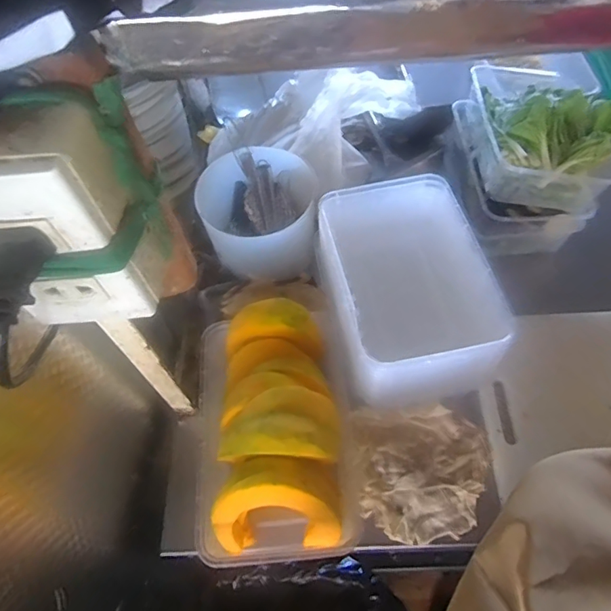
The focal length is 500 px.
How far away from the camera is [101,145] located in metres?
0.214

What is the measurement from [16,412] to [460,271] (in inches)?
20.08

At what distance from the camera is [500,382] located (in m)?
0.593

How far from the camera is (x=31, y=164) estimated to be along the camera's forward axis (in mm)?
188

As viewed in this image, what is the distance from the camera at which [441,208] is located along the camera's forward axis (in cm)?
60.0

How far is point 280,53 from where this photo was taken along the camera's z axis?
21.4 cm

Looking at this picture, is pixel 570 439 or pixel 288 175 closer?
pixel 570 439

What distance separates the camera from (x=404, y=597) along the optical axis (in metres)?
1.169

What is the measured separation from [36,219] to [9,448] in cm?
36.2

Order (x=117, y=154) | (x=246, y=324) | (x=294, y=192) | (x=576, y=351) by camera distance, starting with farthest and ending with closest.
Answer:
(x=294, y=192) > (x=576, y=351) > (x=246, y=324) > (x=117, y=154)

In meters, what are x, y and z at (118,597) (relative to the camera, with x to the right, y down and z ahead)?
(-0.197, 0.308, 0.522)

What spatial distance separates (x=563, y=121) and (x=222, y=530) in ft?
1.982

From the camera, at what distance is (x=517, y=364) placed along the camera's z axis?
23.23 inches

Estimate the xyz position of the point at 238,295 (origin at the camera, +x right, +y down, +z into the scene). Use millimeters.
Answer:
(-88, -14, 644)

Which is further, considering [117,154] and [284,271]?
[284,271]

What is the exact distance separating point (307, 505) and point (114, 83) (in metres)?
0.382

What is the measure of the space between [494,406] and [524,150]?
30.8 centimetres

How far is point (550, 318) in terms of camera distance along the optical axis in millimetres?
624

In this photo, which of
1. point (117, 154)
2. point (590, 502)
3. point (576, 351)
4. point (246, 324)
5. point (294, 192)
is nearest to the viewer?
point (117, 154)

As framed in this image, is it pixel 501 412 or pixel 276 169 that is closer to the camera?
pixel 501 412

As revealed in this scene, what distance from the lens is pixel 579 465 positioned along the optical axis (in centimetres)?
29.6

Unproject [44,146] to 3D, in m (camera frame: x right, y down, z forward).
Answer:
(-0.103, -0.063, 0.195)

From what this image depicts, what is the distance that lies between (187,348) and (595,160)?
1.794ft
